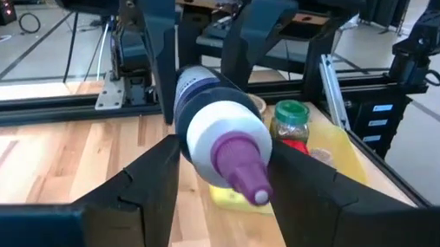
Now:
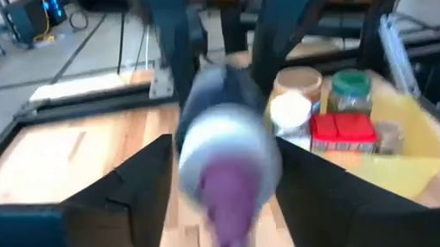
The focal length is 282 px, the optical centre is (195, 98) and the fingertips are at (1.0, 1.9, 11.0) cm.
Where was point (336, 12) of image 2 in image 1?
[290, 38]
